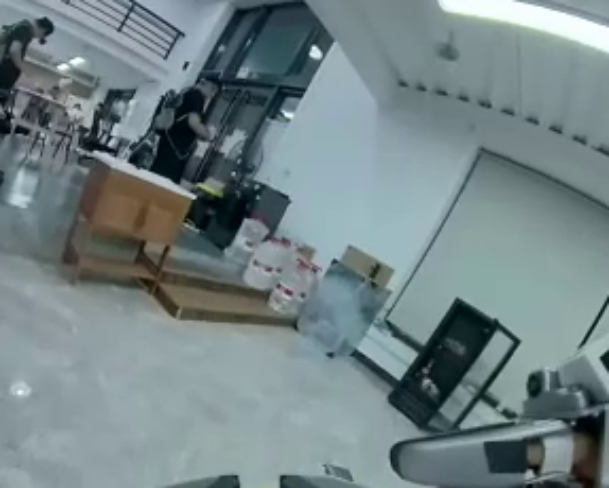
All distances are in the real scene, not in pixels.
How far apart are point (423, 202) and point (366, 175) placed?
0.75 metres

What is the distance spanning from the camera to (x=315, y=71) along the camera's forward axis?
511.5 cm

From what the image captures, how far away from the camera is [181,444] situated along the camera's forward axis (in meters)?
0.98

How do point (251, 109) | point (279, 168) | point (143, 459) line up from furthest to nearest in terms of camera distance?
1. point (251, 109)
2. point (279, 168)
3. point (143, 459)

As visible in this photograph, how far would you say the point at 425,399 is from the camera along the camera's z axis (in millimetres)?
2467

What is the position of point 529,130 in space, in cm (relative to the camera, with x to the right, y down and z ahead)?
(224.7, -123.7, 300.7)

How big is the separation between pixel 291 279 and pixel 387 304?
1.13 metres

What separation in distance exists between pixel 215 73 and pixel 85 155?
3019 mm

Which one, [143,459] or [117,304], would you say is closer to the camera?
[143,459]

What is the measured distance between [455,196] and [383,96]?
56.10 inches

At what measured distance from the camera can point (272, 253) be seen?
3.10 metres

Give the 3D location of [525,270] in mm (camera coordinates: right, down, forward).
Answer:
(2182, 164, 2921)

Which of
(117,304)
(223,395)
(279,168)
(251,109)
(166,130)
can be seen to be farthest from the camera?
(251,109)

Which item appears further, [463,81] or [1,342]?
[463,81]

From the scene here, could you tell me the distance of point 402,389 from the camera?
8.503 feet

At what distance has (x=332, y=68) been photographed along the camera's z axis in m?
4.45

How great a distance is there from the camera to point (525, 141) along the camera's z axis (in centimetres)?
302.8

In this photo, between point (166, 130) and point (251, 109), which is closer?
point (166, 130)

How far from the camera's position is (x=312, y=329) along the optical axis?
3069 mm

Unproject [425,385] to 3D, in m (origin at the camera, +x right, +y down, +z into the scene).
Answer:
(1.077, 1.170, 2.521)

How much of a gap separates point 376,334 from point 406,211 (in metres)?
1.36

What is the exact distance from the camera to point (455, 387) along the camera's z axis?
2.40m

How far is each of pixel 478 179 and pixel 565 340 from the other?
1.83 meters
